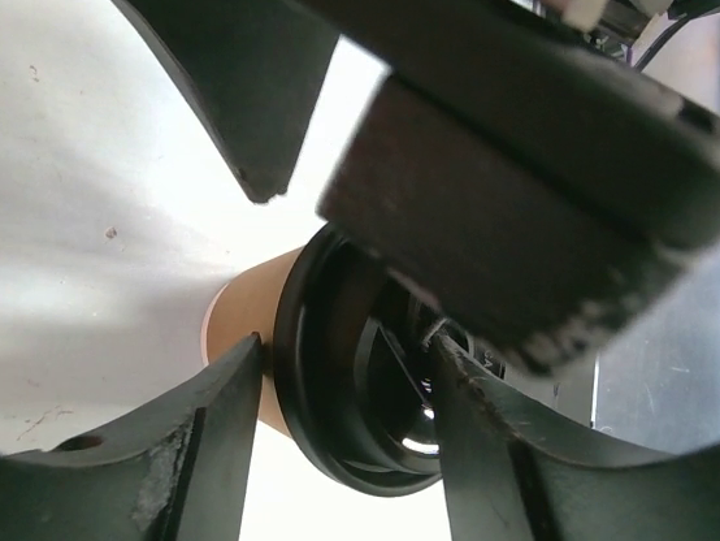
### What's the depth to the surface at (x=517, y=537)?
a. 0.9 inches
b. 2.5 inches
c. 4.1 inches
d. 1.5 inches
b

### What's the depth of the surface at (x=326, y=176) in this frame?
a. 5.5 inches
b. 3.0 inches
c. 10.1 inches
c

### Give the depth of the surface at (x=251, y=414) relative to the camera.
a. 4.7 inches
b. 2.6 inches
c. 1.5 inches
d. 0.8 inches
a

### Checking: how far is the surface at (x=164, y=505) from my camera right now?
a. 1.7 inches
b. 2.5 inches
b

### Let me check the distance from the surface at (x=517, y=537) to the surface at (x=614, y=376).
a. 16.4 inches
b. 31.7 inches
a

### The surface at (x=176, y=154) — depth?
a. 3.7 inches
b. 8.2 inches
b

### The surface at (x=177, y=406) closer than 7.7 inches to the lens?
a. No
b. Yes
b

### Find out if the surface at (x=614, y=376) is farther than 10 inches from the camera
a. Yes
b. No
a

